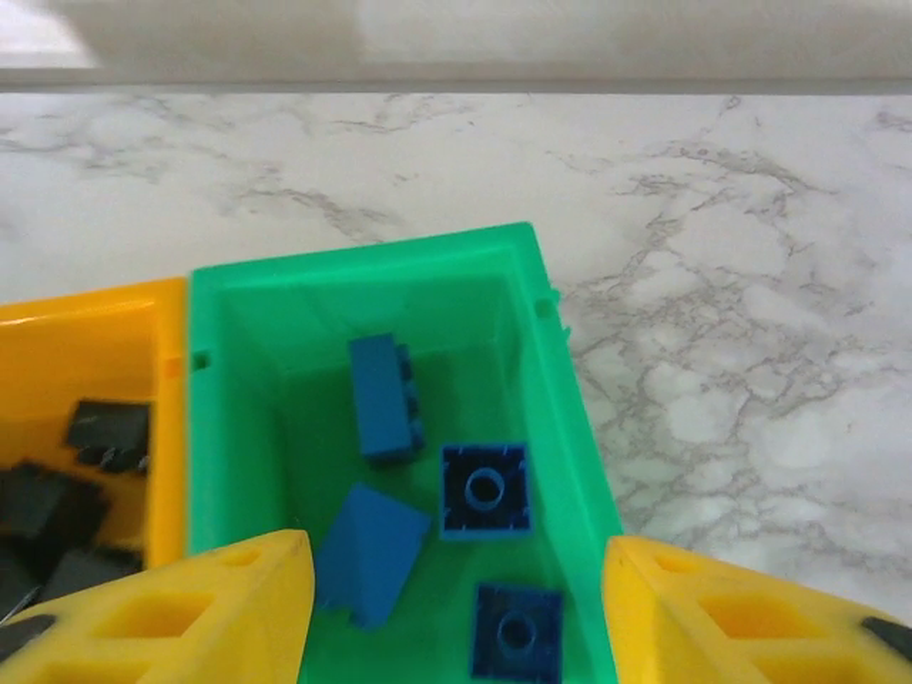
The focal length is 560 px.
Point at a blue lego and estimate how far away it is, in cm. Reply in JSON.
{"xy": [372, 545], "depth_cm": 19.5}
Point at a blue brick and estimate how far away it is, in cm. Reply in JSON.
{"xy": [486, 476], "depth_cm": 19.9}
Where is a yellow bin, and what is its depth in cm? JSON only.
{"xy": [111, 345], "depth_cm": 20.0}
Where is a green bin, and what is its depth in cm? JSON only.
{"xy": [466, 298], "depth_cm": 21.5}
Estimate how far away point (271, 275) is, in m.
0.189
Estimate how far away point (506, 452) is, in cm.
19.9
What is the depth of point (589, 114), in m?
0.323
